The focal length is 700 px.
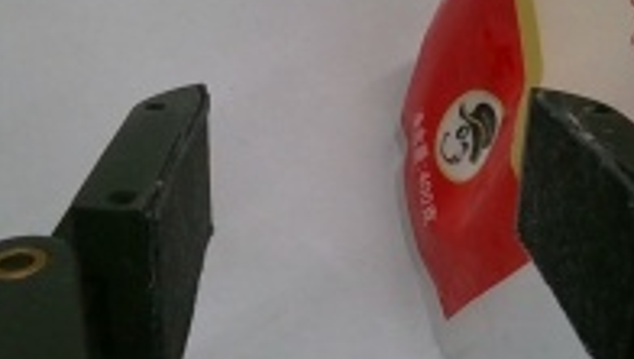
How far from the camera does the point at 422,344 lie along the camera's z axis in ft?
0.606

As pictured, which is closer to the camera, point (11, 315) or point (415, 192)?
point (11, 315)

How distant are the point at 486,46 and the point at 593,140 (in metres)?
0.095

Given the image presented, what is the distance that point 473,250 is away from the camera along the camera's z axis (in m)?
0.169

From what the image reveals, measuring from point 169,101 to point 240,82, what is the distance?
0.344 ft

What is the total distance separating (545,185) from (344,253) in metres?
0.094

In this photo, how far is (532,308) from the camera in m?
0.198

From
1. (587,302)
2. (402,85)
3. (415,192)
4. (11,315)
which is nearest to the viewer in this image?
(11,315)

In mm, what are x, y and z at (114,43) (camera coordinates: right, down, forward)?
(-58, -39, 199)

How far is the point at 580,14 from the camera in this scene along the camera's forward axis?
6.04 inches

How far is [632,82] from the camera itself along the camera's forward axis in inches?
5.37

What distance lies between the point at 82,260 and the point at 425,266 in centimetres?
13.0

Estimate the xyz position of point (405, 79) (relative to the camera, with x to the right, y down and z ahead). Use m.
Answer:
(0.028, -0.032, 0.223)

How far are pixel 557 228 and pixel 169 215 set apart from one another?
0.052 meters

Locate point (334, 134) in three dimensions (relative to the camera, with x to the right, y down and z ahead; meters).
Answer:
(0.005, -0.013, 0.206)

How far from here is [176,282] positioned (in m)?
0.086

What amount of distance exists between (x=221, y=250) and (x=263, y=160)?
0.030m

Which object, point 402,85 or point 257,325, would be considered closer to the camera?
point 257,325

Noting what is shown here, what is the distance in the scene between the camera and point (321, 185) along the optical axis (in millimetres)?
197

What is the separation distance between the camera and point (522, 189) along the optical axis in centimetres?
11.3

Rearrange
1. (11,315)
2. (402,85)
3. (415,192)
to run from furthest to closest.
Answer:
(402,85) > (415,192) > (11,315)

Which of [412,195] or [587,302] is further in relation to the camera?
[412,195]

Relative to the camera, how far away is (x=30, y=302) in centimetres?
6.6
